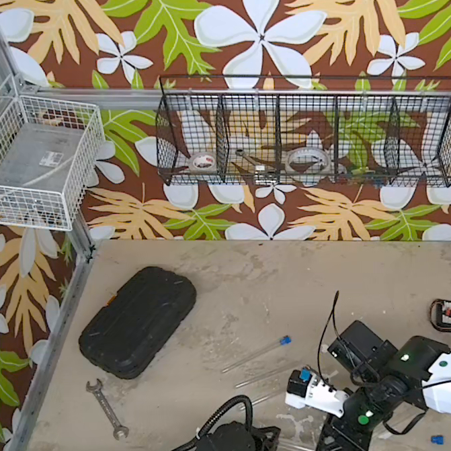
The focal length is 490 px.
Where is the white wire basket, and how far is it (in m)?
(31, 162), 0.873 m
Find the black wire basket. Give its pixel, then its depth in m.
(358, 132), 0.998 m
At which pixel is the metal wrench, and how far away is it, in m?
(120, 432), 0.924 m
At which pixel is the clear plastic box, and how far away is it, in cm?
(41, 156), 87.5 cm
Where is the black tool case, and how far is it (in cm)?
(138, 322), 100.5 cm
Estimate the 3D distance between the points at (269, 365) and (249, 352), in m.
0.05
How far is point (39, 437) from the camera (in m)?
0.92
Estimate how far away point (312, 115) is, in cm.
95.6
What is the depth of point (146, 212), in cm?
119.3
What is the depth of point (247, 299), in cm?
112.6
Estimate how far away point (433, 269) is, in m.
1.20
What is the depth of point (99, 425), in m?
0.94
